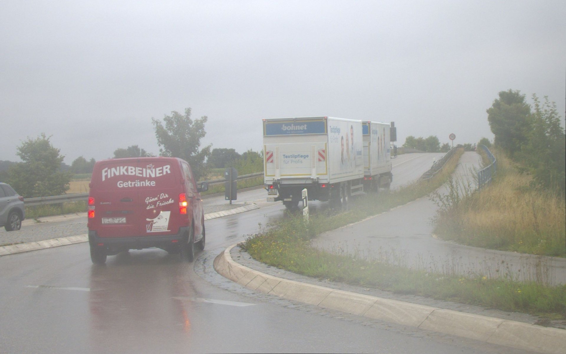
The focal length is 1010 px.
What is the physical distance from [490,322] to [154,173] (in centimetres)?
956

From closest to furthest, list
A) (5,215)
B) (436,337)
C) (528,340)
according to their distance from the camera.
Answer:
1. (528,340)
2. (436,337)
3. (5,215)

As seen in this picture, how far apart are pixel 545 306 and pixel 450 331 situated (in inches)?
34.4

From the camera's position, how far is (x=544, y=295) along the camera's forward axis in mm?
9219

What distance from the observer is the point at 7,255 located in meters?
21.4

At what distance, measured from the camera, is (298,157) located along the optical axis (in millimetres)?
37959

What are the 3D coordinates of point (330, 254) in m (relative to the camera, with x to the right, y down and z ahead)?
(0.77, 1.25, 15.80)

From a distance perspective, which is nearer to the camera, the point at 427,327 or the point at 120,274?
the point at 427,327

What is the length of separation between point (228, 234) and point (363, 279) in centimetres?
598

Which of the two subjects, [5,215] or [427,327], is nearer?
[427,327]

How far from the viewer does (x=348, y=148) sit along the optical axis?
37713 mm

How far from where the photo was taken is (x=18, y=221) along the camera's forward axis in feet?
101

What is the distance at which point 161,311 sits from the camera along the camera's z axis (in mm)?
17300

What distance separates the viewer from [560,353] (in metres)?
7.94

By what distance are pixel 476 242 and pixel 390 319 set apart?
7793 millimetres

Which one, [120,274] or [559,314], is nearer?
[559,314]

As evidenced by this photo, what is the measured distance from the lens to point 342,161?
38.8 m

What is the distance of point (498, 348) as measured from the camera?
854cm

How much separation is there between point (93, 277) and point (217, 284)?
153 inches

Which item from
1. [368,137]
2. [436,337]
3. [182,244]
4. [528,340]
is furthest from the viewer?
[368,137]

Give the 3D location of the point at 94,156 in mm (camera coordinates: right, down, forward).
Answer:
(-3202, -290, 17359)

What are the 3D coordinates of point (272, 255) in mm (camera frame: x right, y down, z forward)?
(-135, 1285, 16041)

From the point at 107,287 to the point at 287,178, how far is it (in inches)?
825
